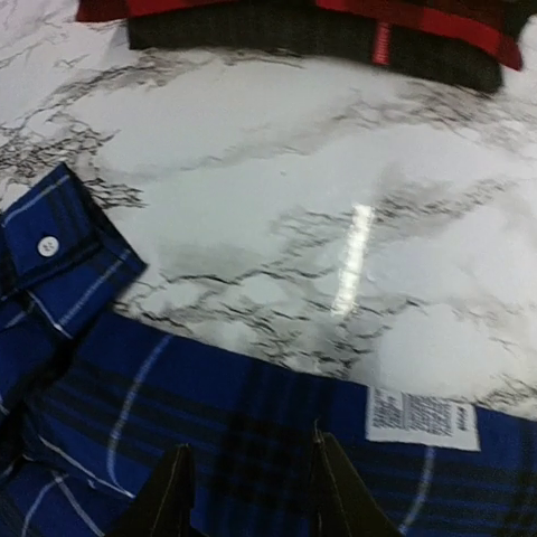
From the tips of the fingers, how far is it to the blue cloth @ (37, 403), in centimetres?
About 13 centimetres.
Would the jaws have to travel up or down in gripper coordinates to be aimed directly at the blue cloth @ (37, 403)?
Down.
